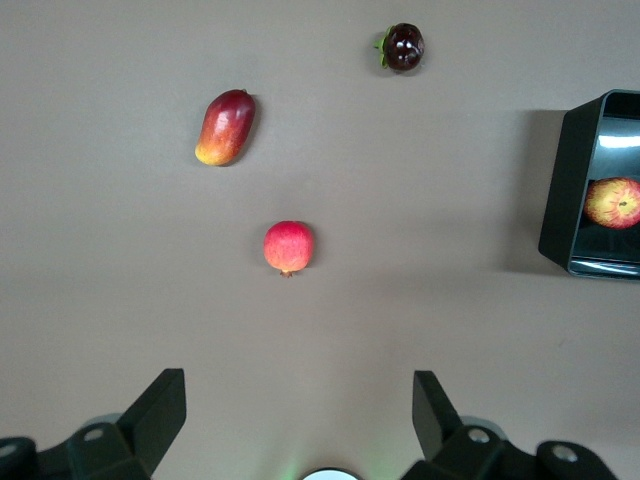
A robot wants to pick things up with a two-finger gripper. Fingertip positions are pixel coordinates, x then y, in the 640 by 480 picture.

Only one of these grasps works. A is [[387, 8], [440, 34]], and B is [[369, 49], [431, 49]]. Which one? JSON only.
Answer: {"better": "B", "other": "slips"}

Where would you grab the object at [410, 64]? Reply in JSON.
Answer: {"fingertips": [[374, 38], [426, 63]]}

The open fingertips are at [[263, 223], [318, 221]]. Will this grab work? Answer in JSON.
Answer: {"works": false, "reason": "slips"}

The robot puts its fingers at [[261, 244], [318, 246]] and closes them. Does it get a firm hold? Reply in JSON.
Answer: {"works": true}

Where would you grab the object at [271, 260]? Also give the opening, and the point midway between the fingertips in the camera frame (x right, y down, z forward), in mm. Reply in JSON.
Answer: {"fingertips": [[265, 228], [312, 262]], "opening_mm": 90, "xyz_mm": [-53, 2, 602]}

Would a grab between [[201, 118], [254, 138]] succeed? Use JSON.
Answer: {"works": true}

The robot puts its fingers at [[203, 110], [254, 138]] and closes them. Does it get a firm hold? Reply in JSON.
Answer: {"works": true}

